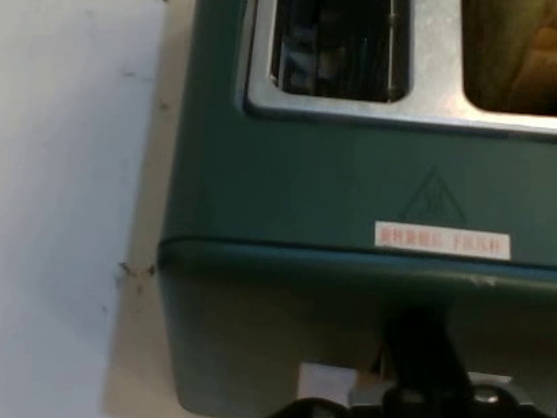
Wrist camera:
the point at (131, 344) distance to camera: 34 centimeters.
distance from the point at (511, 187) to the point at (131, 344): 20 centimeters.
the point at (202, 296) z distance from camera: 19 centimeters.
